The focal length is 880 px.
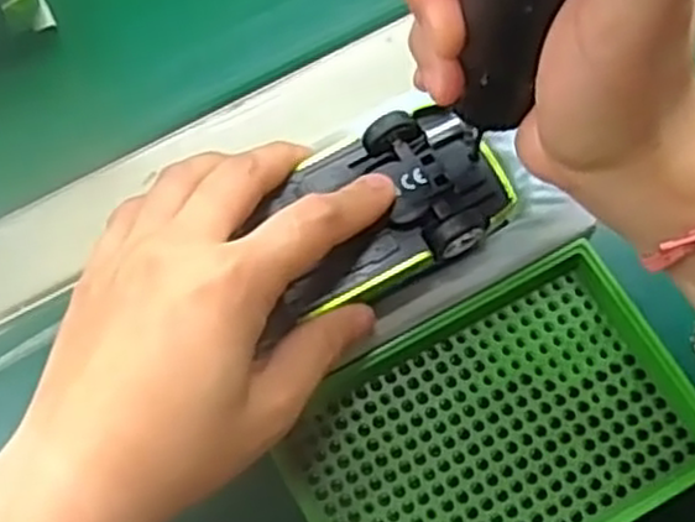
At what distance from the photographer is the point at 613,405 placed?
1.053ft

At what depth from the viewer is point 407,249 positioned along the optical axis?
303mm

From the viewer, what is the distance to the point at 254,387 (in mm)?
260

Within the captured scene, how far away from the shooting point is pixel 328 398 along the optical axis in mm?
319

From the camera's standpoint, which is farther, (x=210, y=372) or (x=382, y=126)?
(x=382, y=126)

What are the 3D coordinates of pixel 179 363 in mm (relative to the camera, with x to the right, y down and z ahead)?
(-47, 28, 242)

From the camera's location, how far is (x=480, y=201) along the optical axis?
31.3 cm

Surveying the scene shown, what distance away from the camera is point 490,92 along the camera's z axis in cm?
26.1

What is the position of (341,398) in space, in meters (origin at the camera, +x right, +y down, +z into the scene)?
(-0.002, 0.050, 0.319)

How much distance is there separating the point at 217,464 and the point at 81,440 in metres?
0.04

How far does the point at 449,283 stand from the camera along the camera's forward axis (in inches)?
12.63

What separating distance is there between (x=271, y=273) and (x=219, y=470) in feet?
0.19

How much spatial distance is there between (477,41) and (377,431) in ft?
0.46

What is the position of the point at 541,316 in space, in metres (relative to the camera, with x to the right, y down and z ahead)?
(0.071, 0.020, 0.332)

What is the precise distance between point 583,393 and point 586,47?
0.15 m

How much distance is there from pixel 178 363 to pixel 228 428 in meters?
0.03

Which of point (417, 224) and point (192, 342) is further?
point (417, 224)

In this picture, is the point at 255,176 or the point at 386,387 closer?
the point at 255,176

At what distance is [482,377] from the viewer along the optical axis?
0.32 meters

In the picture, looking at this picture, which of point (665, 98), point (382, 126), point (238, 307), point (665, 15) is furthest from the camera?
point (382, 126)

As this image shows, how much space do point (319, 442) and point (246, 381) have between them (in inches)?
2.76

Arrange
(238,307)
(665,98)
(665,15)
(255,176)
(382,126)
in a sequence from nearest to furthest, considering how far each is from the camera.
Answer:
(665,15), (665,98), (238,307), (255,176), (382,126)

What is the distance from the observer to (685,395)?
0.31 metres
